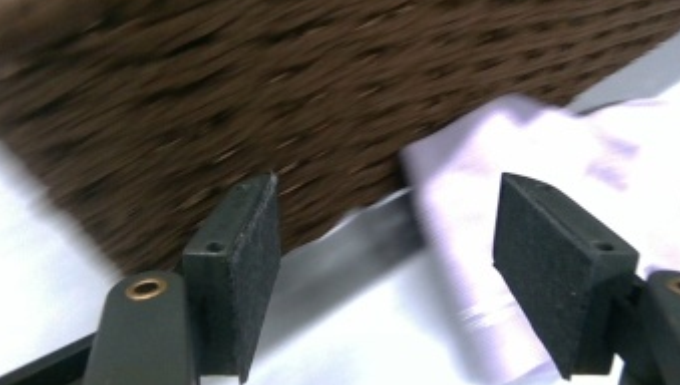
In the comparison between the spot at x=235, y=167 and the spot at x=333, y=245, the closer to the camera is the spot at x=235, y=167.
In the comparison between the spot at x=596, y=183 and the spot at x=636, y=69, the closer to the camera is the spot at x=596, y=183.
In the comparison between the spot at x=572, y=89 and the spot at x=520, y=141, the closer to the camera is the spot at x=520, y=141.
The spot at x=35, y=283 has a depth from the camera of 0.17 m.
